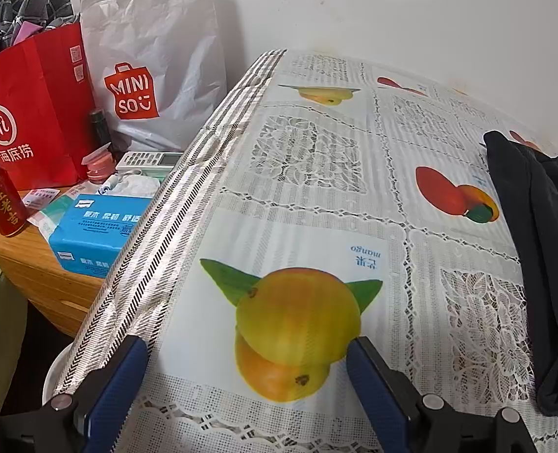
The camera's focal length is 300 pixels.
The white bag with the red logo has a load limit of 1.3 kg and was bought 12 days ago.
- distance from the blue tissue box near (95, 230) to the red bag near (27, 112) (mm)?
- 252mm.
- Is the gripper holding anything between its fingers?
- No, the gripper's fingers are open and nothing is held between them.
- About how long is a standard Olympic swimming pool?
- A standard Olympic swimming pool is 50 metres long.
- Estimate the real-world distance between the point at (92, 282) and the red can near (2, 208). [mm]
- 212mm.
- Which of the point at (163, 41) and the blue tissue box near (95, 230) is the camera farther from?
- The point at (163, 41).
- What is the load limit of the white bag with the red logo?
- The white bag's load limit is 1.3 kg.
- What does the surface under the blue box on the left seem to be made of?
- It seems to be made of wood.
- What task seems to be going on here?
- It isn't clear, but the open gripper is over the printed cover and may be about to handle the black cloth lying on it.
